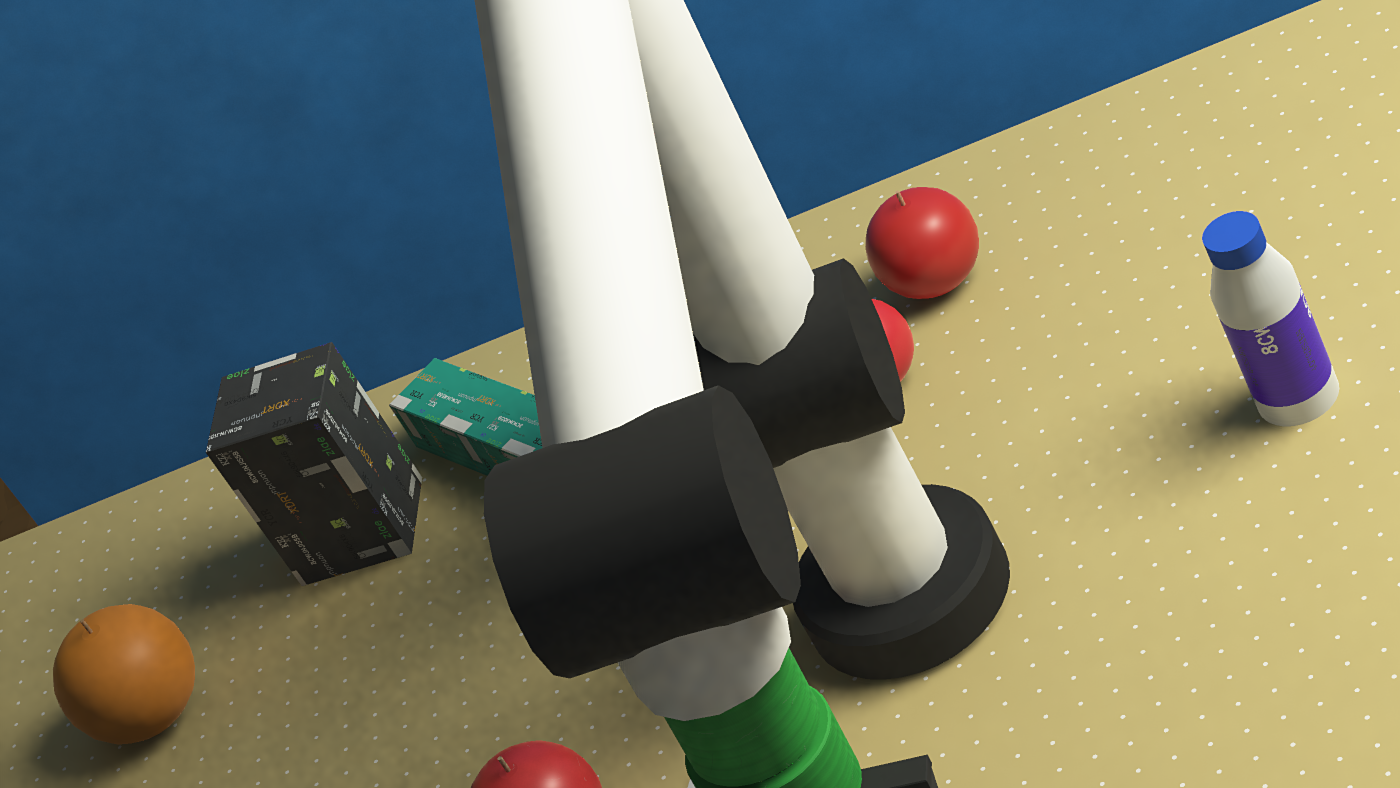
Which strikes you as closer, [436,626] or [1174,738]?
[1174,738]

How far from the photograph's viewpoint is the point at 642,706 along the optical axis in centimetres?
172.4

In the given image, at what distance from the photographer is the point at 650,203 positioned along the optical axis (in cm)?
128.0

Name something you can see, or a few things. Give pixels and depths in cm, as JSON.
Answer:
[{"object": "box", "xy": [315, 464], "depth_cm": 185.5}]

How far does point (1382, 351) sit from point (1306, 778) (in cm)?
28.5

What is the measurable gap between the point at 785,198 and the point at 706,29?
0.508 ft

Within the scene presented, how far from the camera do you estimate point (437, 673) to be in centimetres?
181.4

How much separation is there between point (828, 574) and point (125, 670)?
1.438ft

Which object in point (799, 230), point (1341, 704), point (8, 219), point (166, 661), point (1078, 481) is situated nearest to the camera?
point (1341, 704)

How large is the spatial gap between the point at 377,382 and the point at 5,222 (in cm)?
29.5

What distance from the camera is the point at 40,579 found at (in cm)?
204.1

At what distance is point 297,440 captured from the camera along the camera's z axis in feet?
6.044

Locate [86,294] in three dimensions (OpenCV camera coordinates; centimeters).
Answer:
(-43.4, -7.0, 224.8)

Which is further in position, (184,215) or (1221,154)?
(184,215)

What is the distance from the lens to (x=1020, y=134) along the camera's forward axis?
1.952m

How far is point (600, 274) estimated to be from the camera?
1246 millimetres

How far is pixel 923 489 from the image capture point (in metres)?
1.655

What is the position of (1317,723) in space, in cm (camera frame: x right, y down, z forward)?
(29.6, 15.8, 152.2)
